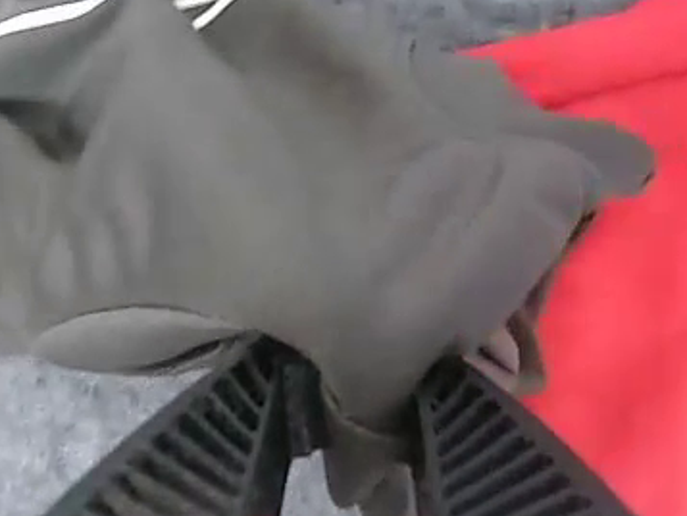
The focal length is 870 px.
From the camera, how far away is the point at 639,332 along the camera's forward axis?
21.6 centimetres

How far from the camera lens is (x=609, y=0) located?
0.245m

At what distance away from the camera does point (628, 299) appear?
8.47 inches

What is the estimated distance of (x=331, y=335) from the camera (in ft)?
0.452

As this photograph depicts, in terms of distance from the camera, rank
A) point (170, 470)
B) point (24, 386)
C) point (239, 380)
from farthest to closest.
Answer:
point (24, 386), point (239, 380), point (170, 470)

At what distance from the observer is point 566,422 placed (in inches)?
8.50

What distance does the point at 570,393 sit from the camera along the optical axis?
8.49 inches

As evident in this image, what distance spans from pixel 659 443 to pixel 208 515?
15.6 centimetres

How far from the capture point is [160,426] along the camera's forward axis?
0.107 metres

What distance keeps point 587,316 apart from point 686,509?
57mm

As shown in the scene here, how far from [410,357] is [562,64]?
0.346 feet

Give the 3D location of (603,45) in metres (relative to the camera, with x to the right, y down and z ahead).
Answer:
(0.063, -0.052, 0.204)

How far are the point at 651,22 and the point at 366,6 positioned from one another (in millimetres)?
81

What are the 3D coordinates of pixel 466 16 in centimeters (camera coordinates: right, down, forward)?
(3.5, -6.9, 24.4)

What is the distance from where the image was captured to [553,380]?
21.5 centimetres

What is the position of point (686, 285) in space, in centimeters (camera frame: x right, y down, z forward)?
(8.7, 0.7, 21.5)

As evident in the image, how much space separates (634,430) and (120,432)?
0.142 m

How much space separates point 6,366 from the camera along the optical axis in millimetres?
251

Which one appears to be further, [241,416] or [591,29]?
[591,29]

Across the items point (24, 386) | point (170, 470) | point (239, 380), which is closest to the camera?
point (170, 470)

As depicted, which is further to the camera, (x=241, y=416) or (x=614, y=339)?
(x=614, y=339)

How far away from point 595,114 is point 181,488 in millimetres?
147

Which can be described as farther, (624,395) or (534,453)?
(624,395)
